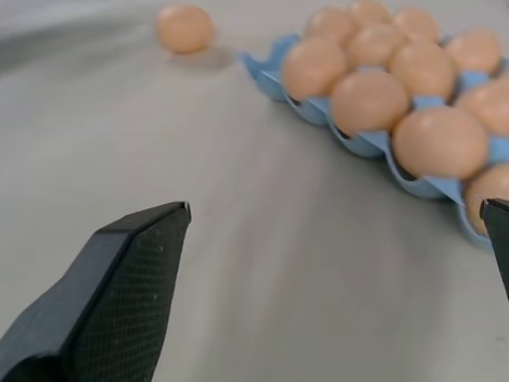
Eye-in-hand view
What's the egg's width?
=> 5.0 cm
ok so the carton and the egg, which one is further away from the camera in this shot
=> The egg
